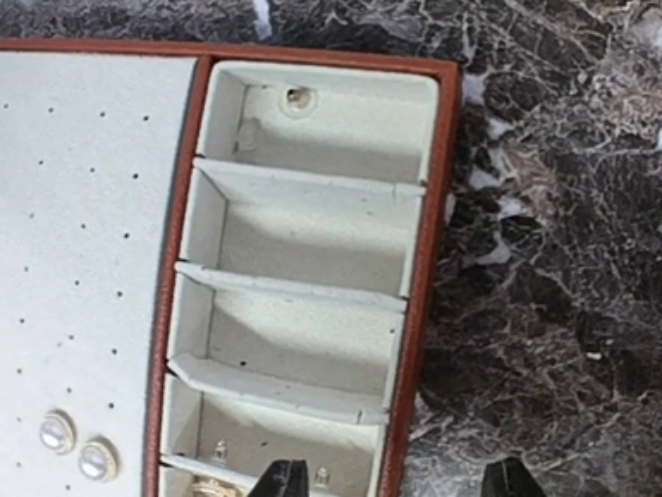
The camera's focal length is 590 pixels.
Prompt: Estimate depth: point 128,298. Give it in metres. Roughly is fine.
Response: Estimated at 0.14 m.

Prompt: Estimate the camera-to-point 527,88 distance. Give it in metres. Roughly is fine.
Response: It's 0.14 m away.

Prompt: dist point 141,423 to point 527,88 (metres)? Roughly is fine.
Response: I'd say 0.13 m.

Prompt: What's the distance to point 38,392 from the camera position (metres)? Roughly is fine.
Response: Around 0.15 m.

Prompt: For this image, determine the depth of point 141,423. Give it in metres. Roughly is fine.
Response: 0.14 m from the camera.

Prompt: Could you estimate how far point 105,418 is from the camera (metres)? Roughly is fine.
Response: Maybe 0.14 m.

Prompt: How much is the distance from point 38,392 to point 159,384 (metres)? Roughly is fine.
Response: My estimate is 0.04 m.

